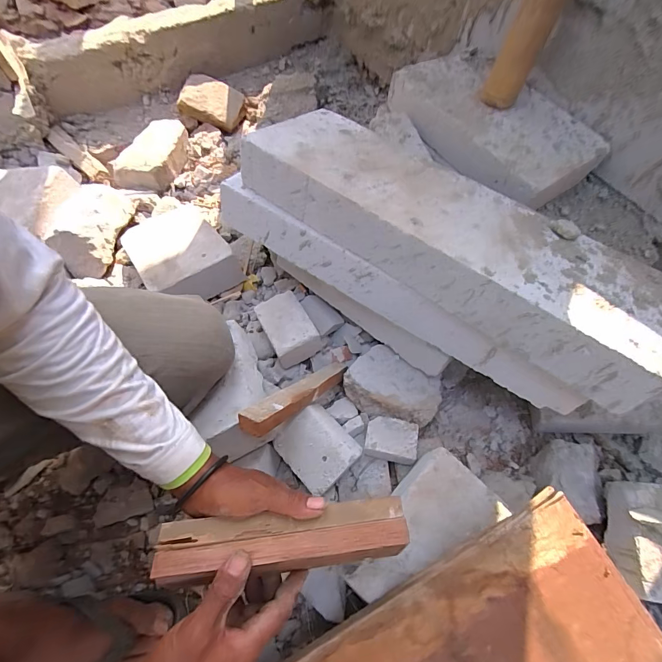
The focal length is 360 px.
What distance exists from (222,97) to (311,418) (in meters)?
0.955

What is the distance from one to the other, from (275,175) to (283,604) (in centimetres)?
52.4

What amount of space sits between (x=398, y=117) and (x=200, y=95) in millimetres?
599

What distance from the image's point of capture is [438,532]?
43.8cm

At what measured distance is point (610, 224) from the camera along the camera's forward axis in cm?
68.5

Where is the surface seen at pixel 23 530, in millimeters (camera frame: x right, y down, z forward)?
(-445, 290, 525)

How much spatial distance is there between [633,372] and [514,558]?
231 millimetres

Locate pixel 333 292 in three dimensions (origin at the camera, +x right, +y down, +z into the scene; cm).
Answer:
(0.4, -6.4, 60.8)

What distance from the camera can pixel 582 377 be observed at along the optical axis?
41.6 cm

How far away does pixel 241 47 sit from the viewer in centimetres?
104.9

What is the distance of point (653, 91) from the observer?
1.986ft

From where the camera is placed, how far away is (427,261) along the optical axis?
0.454 metres

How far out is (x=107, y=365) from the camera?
31.3 centimetres

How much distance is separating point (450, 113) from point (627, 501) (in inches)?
27.61

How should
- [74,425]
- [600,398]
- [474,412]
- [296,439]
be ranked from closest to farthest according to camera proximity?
[74,425] < [600,398] < [296,439] < [474,412]

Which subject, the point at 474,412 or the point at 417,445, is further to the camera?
the point at 474,412

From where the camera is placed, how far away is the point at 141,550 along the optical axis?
513 millimetres

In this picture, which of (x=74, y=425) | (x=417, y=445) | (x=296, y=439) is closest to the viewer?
(x=74, y=425)

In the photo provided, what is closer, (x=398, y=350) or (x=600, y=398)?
(x=600, y=398)

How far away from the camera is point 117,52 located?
0.912 metres

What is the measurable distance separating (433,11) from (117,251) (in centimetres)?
89.2

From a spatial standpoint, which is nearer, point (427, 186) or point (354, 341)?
point (427, 186)

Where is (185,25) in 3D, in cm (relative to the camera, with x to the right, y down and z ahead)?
(-38.1, -79.6, 94.4)
